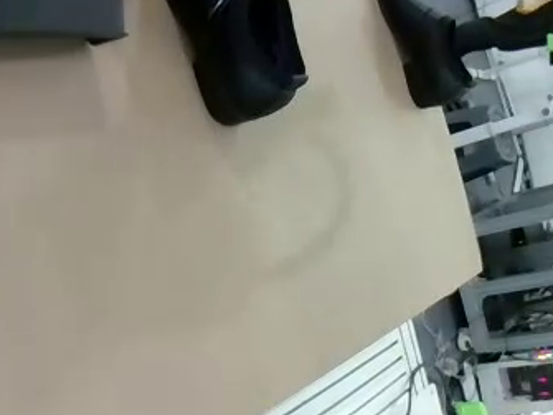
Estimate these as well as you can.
The z-distance from the camera to the spot at pixel (172, 291) is 529 millimetres.
Going straight from the spot at pixel (502, 68) to the spot at pixel (491, 359) covers 2032 millimetres.
Of the spot at pixel (301, 179) and the spot at pixel (491, 359), the one farther from the camera is the spot at pixel (491, 359).
Measured from the camera, the spot at pixel (405, 174) is 884 millimetres away.
The estimated distance from the spot at pixel (472, 305) to the spot at pixel (397, 376) is 1910 millimetres.
In this image, the depth of the spot at pixel (397, 376) is roughly 985 millimetres.
The spot at pixel (502, 68) has a depth from the camera of 3813 millimetres.
By my estimate, the spot at pixel (472, 305) is 2741 millimetres from the camera.
